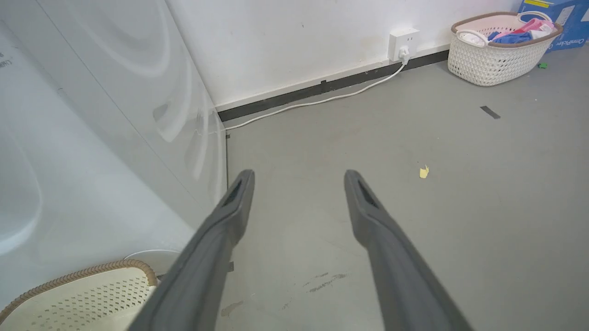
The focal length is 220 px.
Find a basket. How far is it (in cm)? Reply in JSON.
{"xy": [487, 65], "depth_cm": 68.0}
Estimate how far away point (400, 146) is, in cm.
62.8
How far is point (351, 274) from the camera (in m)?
0.430
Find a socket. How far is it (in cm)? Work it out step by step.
Pixel: (403, 37)
Endpoints: (389, 43), (417, 45)
Size in pixels = sqrt((417 - 389)^2 + (45 - 43)^2) = 28 px
Actual size ≈ 10.2 cm
Distance from the camera = focal length * actual size / size in pixels = 220 * 10.2 / 28 = 80.1 cm
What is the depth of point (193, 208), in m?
0.377
